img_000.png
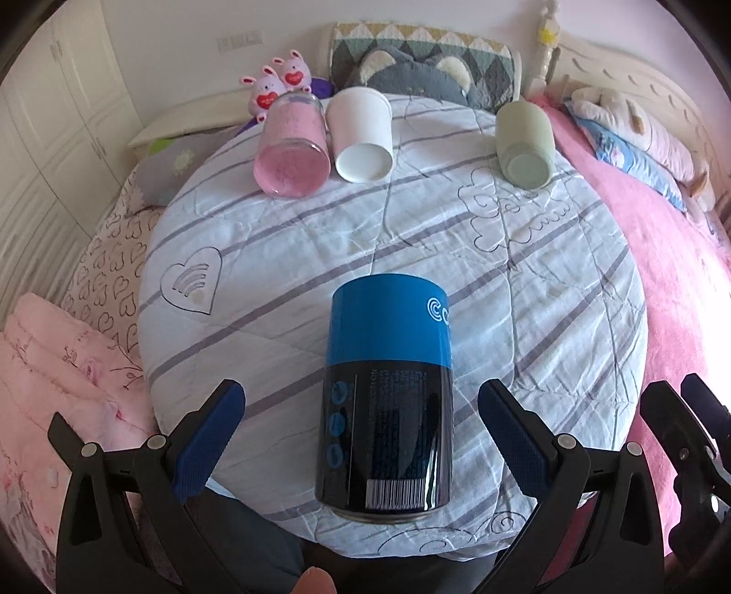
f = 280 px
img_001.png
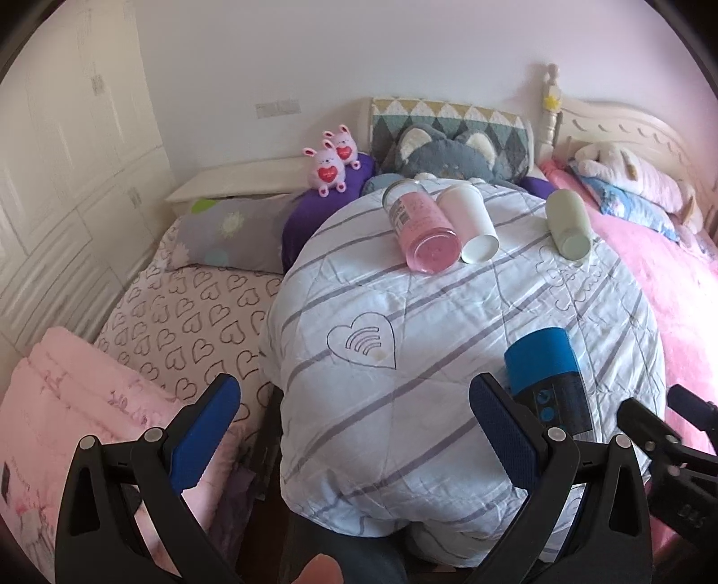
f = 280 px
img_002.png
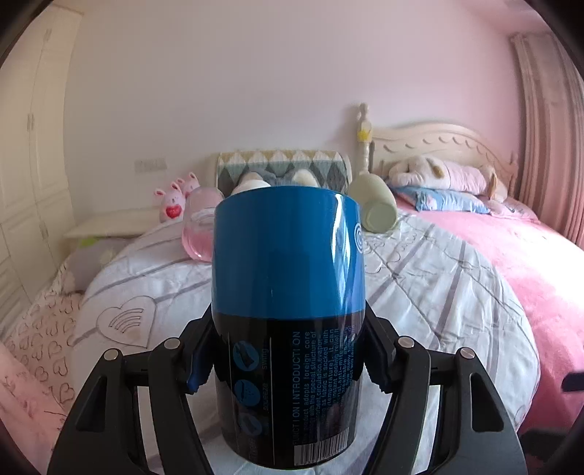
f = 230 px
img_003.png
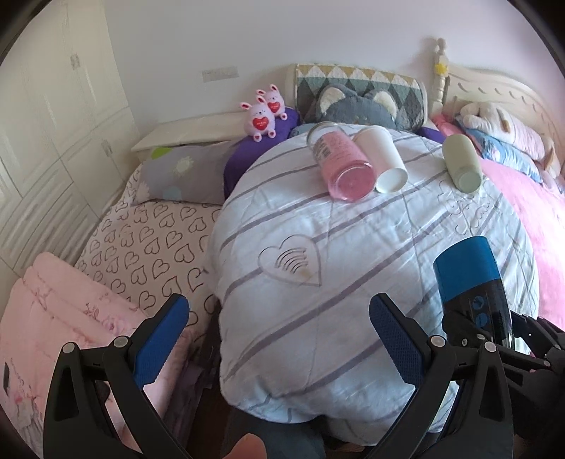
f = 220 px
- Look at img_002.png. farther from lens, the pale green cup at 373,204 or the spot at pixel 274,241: pale green cup at 373,204
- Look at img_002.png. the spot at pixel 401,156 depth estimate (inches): 47
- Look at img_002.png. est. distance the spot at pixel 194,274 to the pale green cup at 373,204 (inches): 10
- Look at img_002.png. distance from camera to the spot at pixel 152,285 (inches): 8
